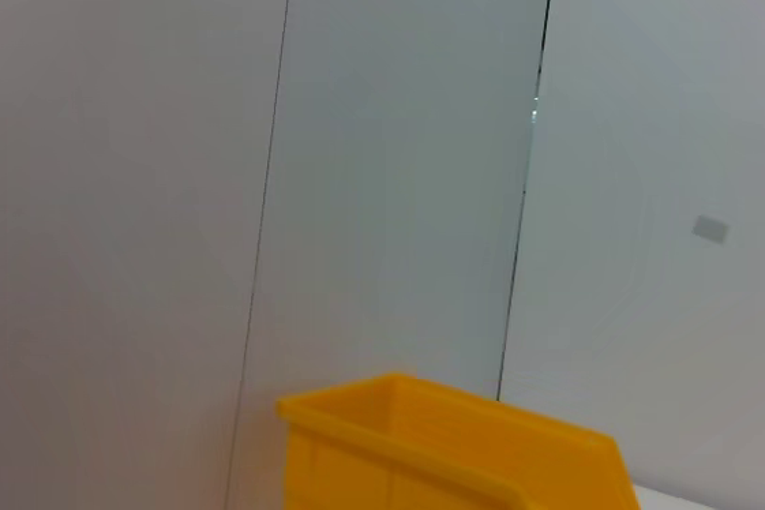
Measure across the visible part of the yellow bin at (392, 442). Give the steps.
Real size ~ 21.7 cm
Opposite edges: (288, 442), (614, 442)
Apparent size = 614 - 288 = 326 px
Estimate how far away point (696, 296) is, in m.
0.82
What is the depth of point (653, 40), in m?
0.85
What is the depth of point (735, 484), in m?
0.80
